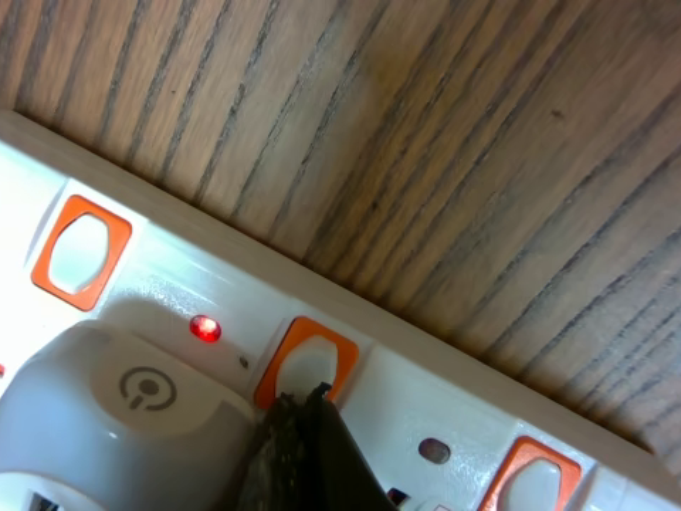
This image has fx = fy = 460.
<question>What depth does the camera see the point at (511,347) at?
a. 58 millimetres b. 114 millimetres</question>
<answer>b. 114 millimetres</answer>
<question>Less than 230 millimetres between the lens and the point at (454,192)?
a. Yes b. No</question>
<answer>a. Yes</answer>
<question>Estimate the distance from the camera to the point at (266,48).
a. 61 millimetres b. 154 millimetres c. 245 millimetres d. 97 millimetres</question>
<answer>d. 97 millimetres</answer>
